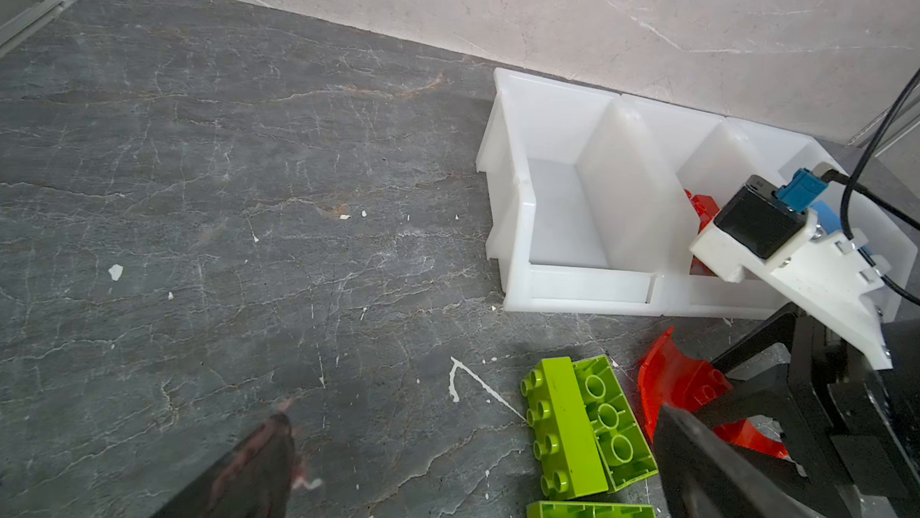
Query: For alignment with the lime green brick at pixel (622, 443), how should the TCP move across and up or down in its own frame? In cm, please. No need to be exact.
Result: Go 8 centimetres right and 11 centimetres down.
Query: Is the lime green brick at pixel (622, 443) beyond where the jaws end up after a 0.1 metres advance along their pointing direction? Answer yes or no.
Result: no
